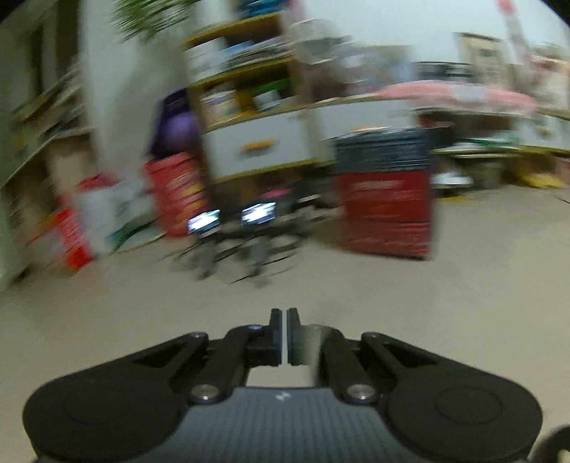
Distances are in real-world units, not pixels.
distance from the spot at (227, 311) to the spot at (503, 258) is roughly 677 millimetres
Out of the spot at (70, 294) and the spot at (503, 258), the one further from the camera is the spot at (70, 294).
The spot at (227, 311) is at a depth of 557 millimetres.
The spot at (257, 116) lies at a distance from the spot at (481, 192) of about 990 millimetres.
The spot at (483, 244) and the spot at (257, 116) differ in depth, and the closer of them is the spot at (483, 244).
